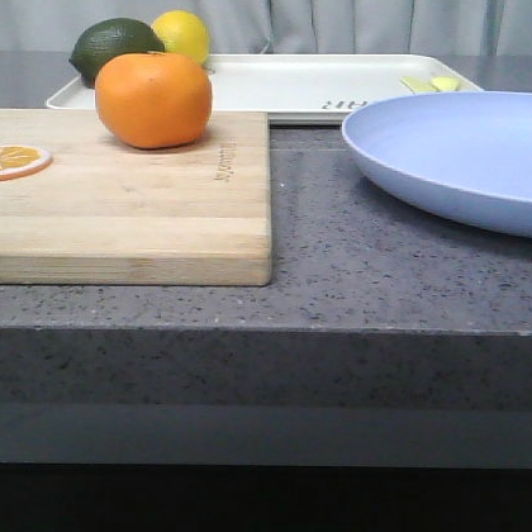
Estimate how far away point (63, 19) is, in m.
0.833
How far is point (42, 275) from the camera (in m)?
0.268
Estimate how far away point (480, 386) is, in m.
0.254
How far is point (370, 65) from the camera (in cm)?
72.7
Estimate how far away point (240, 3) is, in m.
0.834
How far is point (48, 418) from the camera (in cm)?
28.9
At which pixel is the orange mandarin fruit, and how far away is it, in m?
(142, 99), 0.367 m
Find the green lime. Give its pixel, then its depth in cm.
(104, 39), 58.8 cm
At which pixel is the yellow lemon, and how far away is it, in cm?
(180, 32), 64.4 cm
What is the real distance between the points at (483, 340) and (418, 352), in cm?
2.5
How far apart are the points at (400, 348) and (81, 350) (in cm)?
12.8
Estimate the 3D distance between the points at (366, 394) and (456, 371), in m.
0.037
